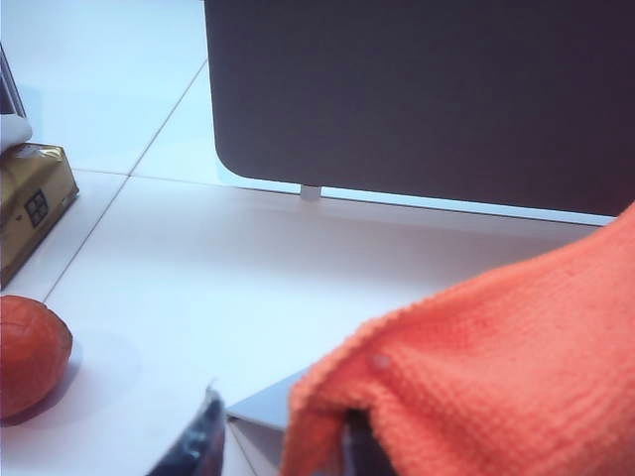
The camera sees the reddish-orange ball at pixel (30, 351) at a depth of 26.2 centimeters.
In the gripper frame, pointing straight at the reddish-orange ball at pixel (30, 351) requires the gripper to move down.
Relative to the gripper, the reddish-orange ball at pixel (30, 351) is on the left.
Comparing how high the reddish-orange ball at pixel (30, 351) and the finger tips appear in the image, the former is higher.
